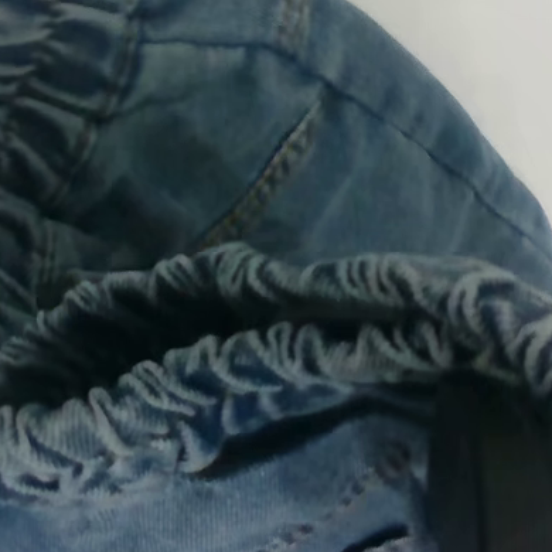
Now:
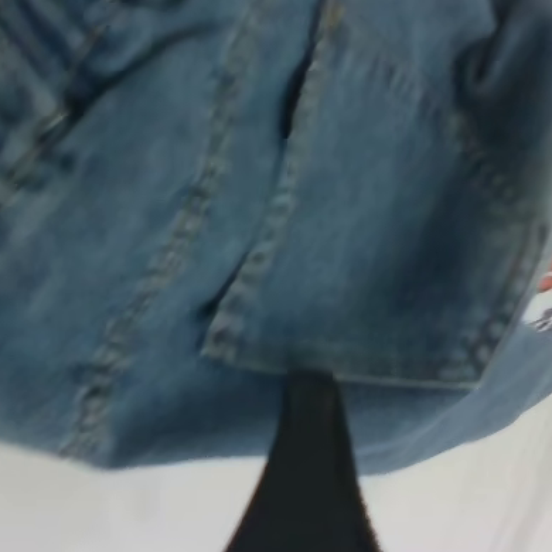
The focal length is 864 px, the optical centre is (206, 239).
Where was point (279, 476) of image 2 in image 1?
on the gripper
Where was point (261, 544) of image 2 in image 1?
on the gripper
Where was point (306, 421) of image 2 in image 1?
on the gripper
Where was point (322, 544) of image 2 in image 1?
on the gripper
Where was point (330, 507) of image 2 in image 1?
on the gripper
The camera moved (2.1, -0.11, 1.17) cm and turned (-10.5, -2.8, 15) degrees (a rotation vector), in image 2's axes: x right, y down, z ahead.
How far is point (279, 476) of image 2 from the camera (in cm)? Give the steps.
Same point in image 1: it moves with the camera, so can't triangulate
Depth ≈ 9.6 cm
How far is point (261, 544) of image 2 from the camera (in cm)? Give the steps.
Same point in image 1: it moves with the camera, so can't triangulate
Depth ≈ 8.3 cm
